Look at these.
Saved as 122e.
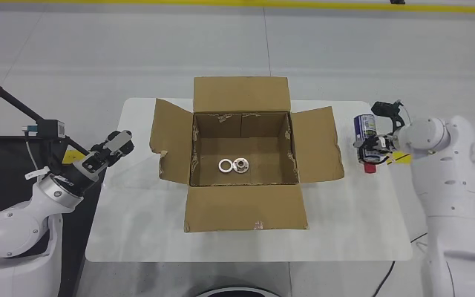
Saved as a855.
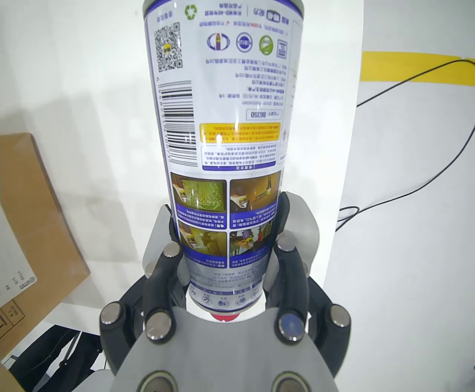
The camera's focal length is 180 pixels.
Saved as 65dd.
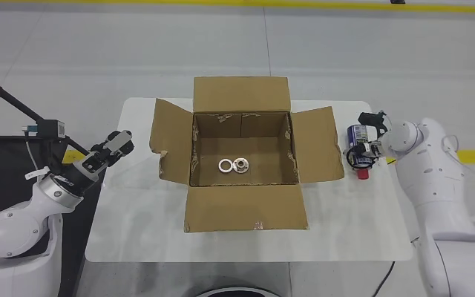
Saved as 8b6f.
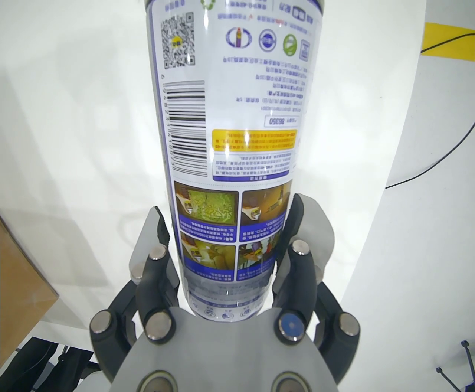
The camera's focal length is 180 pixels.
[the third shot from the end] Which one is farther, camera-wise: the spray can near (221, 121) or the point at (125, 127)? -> It's the point at (125, 127).
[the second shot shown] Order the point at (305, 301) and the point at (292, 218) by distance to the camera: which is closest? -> The point at (305, 301) is closest.
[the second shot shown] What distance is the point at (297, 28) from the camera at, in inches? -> Looks like 2 inches.
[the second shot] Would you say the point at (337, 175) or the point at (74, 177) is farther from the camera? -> The farther one is the point at (74, 177).
